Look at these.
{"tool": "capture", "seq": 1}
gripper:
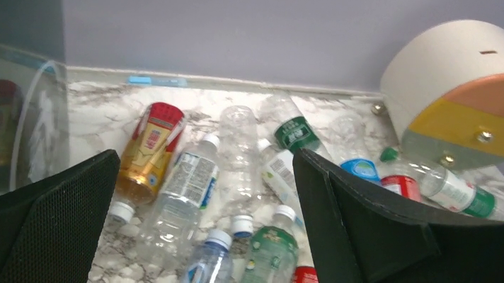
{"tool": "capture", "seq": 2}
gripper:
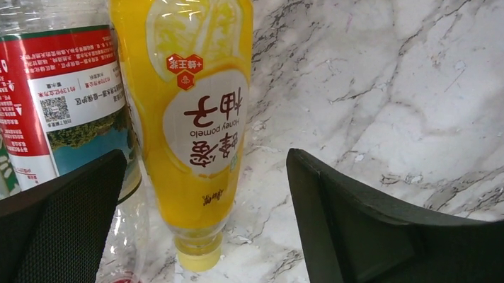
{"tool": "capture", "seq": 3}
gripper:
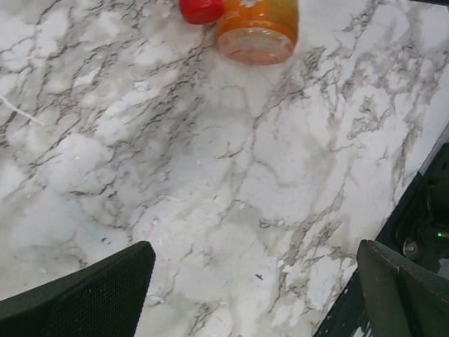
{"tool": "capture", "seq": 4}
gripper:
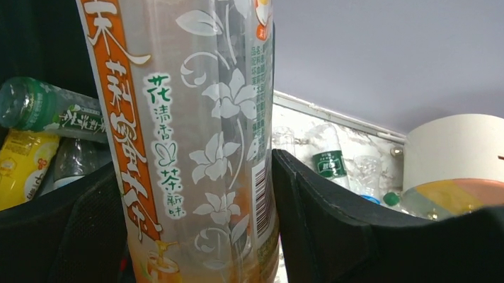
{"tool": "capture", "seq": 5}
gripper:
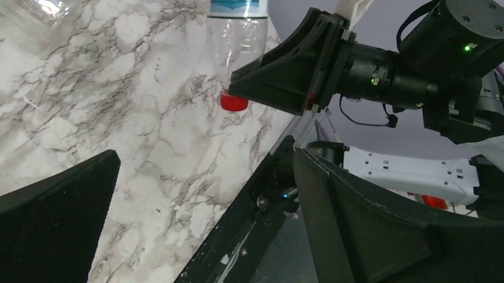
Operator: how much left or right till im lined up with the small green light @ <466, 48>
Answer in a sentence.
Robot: Centering the tool tip on the small green light @ <466, 48> calls for a sideways translation of 21.2 cm to the right.
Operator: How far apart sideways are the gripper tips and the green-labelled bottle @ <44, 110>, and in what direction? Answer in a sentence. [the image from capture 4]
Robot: For the fingers to line up with the green-labelled bottle @ <44, 110>, the hand should shift 19.7 cm to the left.
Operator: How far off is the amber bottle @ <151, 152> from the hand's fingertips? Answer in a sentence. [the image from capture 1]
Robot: The distance separating the amber bottle @ <151, 152> from the fingertips is 28.2 cm.
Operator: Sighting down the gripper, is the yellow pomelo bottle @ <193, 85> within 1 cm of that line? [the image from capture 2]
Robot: no
